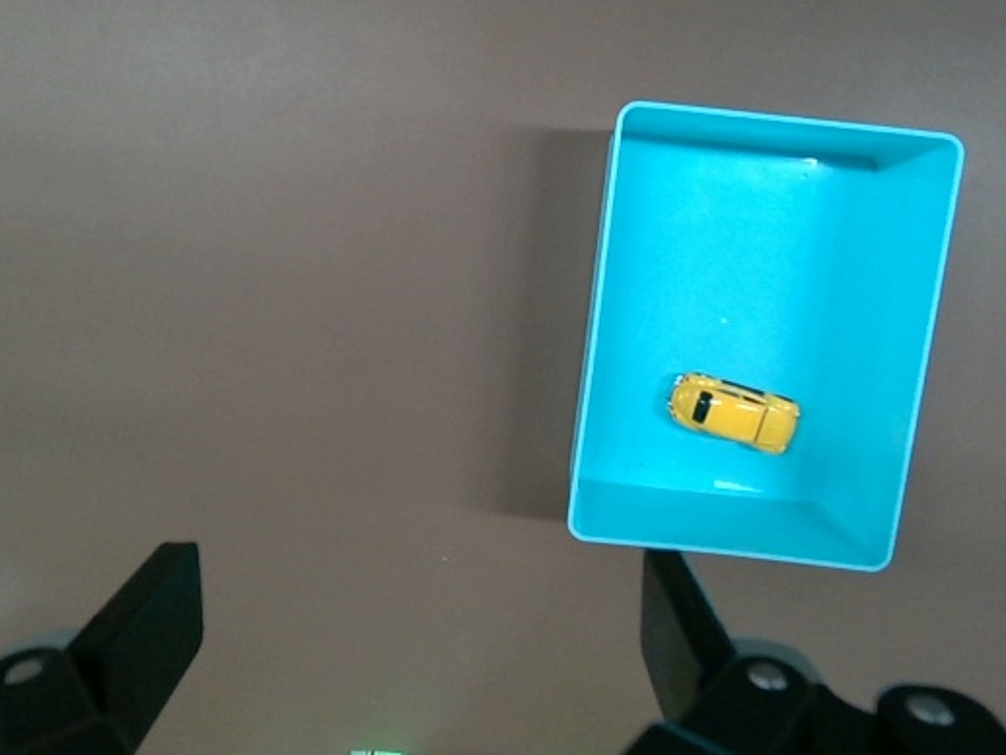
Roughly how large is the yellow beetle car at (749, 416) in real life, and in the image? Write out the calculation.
Actual size ≈ 10.1 cm
Opposite edges: (673, 393), (794, 430)
Size in pixels = √((794 − 673)² + (430 − 393)²) = 127 px
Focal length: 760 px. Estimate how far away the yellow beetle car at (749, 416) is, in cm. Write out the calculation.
Depth = focal length × actual size / size in pixels = 760 × 10.1 / 127 = 60.4 cm
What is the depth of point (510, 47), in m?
0.61
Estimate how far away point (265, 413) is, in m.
0.66
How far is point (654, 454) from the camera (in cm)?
64.9
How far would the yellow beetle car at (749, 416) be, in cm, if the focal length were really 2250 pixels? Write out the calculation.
Depth = focal length × actual size / size in pixels = 2250 × 10.1 / 127 = 178.9 cm
